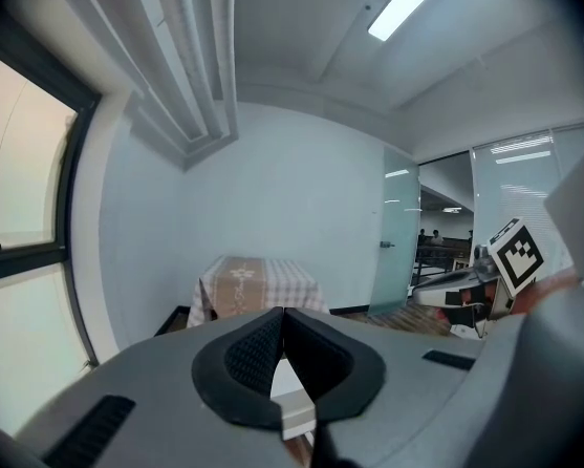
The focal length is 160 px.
Tell me how far into the scene the point at x=409, y=200 sits, measured from the camera.
a) 2.11m
b) 0.61m
c) 0.92m
d) 1.40m
Answer: a
Tell me how far into the scene the point at x=410, y=252 sits, measured from the camera.
a) 0.89m
b) 2.13m
c) 1.38m
Answer: b
Tell me how far into the scene the table at x=259, y=285 sits, measured from the camera.
a) 0.98m
b) 0.34m
c) 0.58m
d) 1.65m
Answer: a
